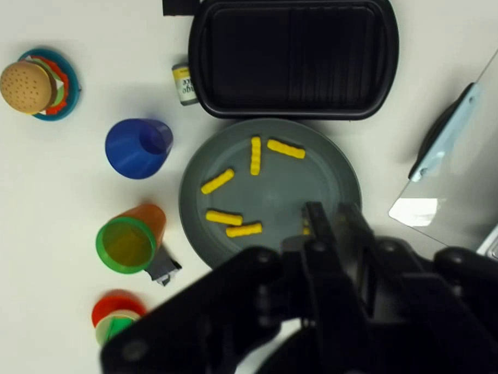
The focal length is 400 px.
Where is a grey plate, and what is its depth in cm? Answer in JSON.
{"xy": [286, 189], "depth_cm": 57.2}
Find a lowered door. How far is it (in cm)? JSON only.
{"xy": [493, 150], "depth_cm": 53.2}
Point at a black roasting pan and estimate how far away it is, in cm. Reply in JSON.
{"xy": [253, 52], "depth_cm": 52.7}
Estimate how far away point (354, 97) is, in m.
0.529
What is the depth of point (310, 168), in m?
0.560
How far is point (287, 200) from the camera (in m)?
0.576
